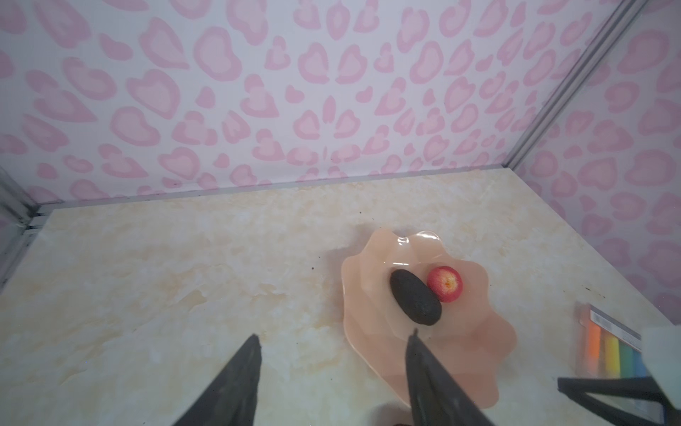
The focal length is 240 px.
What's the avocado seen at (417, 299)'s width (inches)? 2.0
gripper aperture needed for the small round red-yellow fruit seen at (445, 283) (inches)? 1.9
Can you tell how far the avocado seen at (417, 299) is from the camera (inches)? 14.3
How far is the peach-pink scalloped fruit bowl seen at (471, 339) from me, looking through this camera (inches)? 14.0
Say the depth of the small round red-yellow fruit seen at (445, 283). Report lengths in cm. 37.1
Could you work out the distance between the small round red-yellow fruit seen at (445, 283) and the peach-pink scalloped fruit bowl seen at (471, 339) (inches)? 3.2
